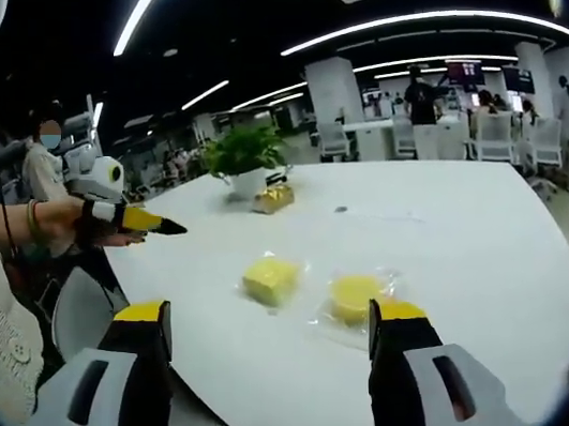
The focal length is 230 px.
In terms of distance to the camera, which is greater: the spot at (355, 41) or the spot at (302, 242)?
Answer: The spot at (355, 41).
Say the depth of the spot at (367, 252). Answer in centimetres.
Answer: 46.1cm.
depth from camera for the spot at (375, 249)
Answer in centimetres.
Answer: 45.7cm.
